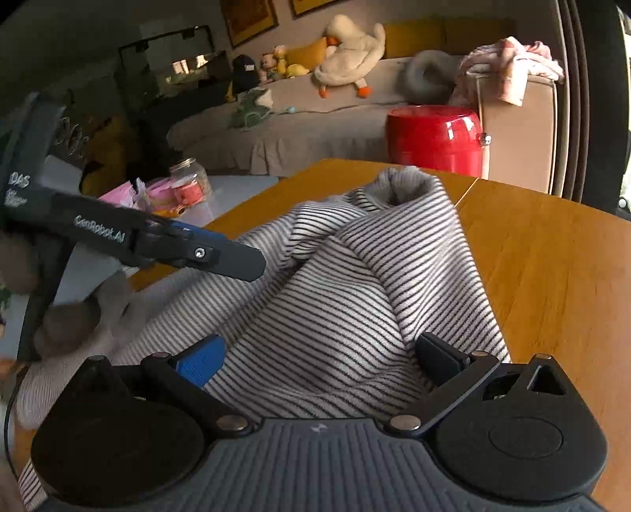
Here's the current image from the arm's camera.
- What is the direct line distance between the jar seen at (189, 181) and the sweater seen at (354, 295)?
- 0.793 metres.
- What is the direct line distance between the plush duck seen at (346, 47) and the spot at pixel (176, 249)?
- 1.904 metres.
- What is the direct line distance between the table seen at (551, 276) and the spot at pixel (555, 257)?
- 0.027 metres.
